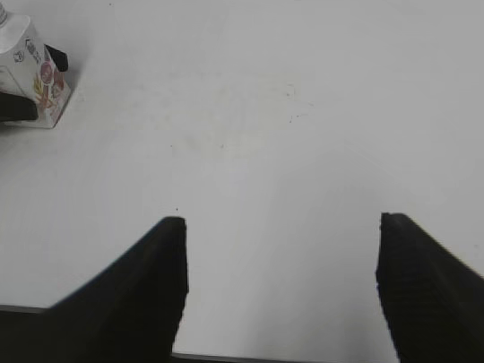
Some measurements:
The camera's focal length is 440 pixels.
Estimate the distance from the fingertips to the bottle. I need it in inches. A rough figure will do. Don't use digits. Fifteen inches
